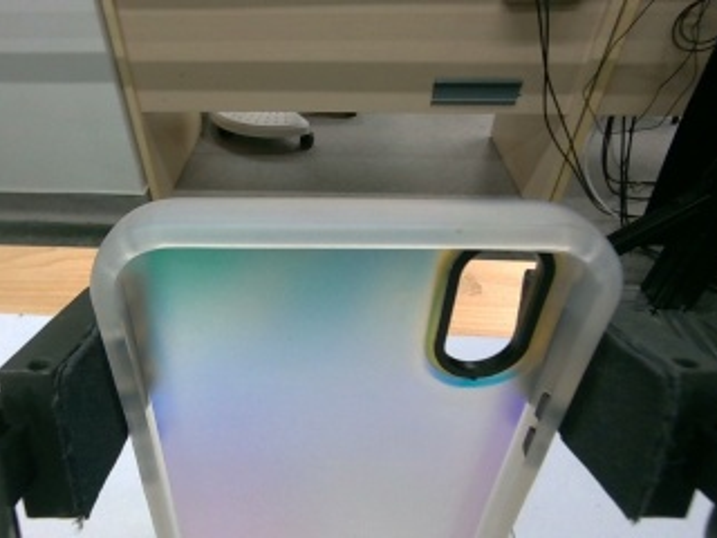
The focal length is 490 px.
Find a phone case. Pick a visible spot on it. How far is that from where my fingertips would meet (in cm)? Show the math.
Where the fingertips would meet: at (330, 296), depth: about 11.2 cm
Phone case: at (319, 431), depth: about 8.3 cm
Forward = object depth - fingertip depth = 8.3 - 11.2 = -2.9 cm
Right of the fingertips: about -0.4 cm
Down from the fingertips: about 2.1 cm
Total distance = sqrt(forward^2 + right^2 + down^2) = sqrt((-2.9)^2 + (-0.4)^2 + 2.1^2) = 3.6 cm
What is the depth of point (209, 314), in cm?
6.9
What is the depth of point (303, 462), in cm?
8.7
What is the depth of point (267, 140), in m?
1.921
